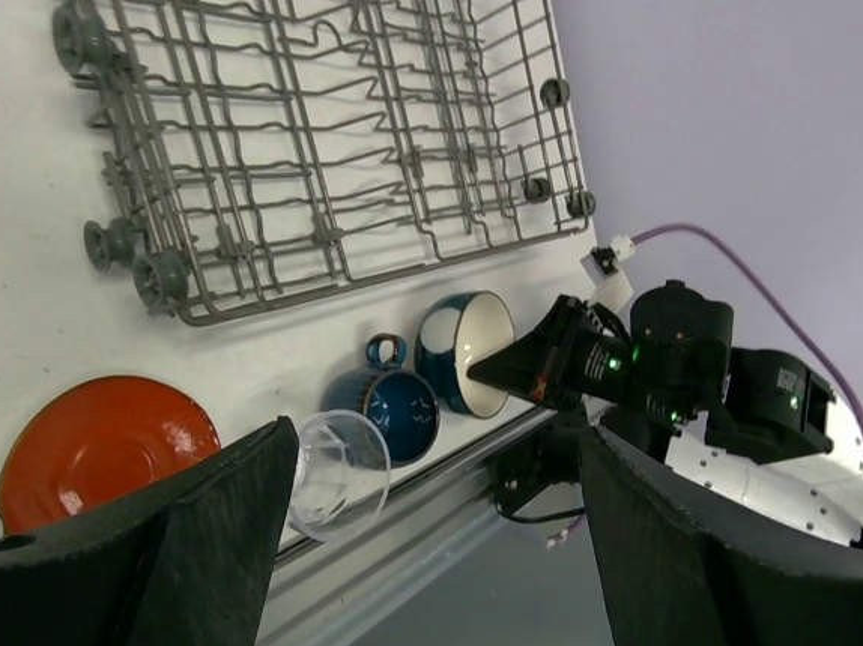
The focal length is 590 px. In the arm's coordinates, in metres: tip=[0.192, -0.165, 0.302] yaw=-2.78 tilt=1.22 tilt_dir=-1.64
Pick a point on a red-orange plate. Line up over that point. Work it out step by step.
Red-orange plate: at (112, 436)
Going straight down, the gripper lands at: (82, 437)
Offset right in the image ≈ 0.017 m
Offset up in the image ≈ 0.001 m
Image right, in the arm's axes = (cos(yaw), sin(yaw)) = (cos(-2.78), sin(-2.78)) = (-0.935, -0.354)
Image up, in the arm's axes = (-sin(yaw), cos(yaw)) = (0.354, -0.935)
Move = offset right × image right + offset up × image up = 0.017 × (-0.935, -0.354) + 0.001 × (0.354, -0.935) = (-0.016, -0.007) m
New position = tip + move = (0.192, -0.165) + (-0.016, -0.007) = (0.176, -0.172) m
Distance to move = √((-0.016)² + (-0.007)²) = 0.017 m
Lined up to begin with (within 0.02 m)? 0.017 < 0.02, so yes
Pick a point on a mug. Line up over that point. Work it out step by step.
Mug: at (393, 397)
Going straight down, the gripper lands at: (82, 437)
Offset right in the image ≈ 0.212 m
Offset up in the image ≈ 0.037 m
Image right, in the arm's axes = (cos(yaw), sin(yaw)) = (cos(-2.78), sin(-2.78)) = (-0.935, -0.354)
Image up, in the arm's axes = (-sin(yaw), cos(yaw)) = (0.354, -0.935)
Move = offset right × image right + offset up × image up = 0.212 × (-0.935, -0.354) + 0.037 × (0.354, -0.935) = (-0.185, -0.110) m
New position = tip + move = (0.192, -0.165) + (-0.185, -0.110) = (0.007, -0.275) m
Distance to move = √((-0.185)² + (-0.110)²) = 0.215 m
Lined up to begin with (within 0.02 m)? 0.215 ≥ 0.02, so no
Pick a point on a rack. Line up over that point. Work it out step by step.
Rack: at (316, 149)
Going straight down, the gripper lands at: (82, 437)
Offset right in the image ≈ 0.149 m
Offset up in the image ≈ 0.236 m
Image right, in the arm's axes = (cos(yaw), sin(yaw)) = (cos(-2.78), sin(-2.78)) = (-0.935, -0.354)
Image up, in the arm's axes = (-sin(yaw), cos(yaw)) = (0.354, -0.935)
Move = offset right × image right + offset up × image up = 0.149 × (-0.935, -0.354) + 0.236 × (0.354, -0.935) = (-0.056, -0.273) m
New position = tip + move = (0.192, -0.165) + (-0.056, -0.273) = (0.136, -0.438) m
Distance to move = √((-0.056)² + (-0.273)²) = 0.279 m
Lined up to begin with (within 0.02 m)? 0.279 ≥ 0.02, so no
